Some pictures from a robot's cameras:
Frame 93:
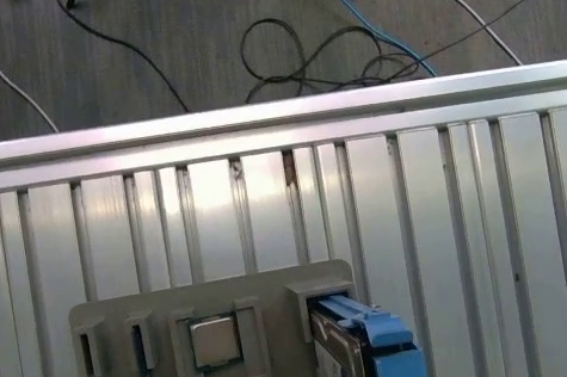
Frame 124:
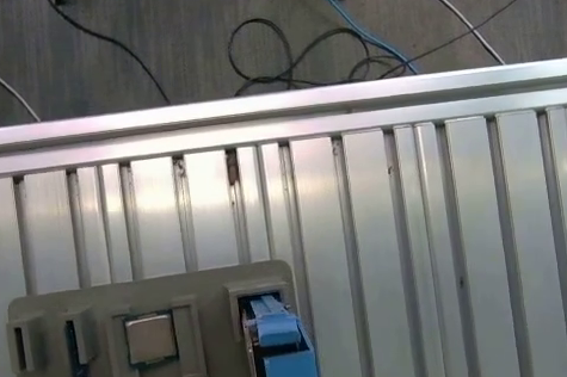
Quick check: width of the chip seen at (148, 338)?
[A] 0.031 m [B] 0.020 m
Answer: A
